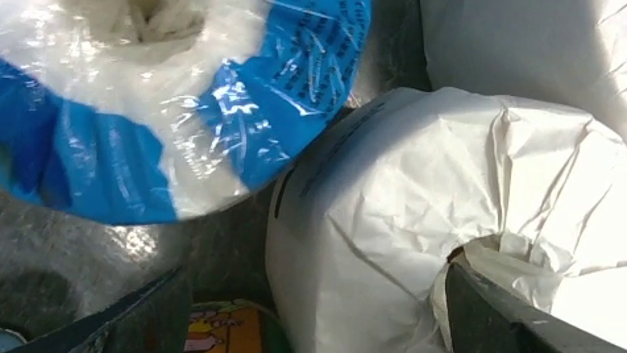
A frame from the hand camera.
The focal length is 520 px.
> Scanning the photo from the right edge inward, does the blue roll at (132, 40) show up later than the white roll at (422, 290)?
yes
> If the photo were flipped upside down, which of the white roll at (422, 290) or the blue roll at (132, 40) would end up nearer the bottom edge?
the blue roll
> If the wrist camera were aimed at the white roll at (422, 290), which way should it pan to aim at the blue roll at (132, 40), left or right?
left
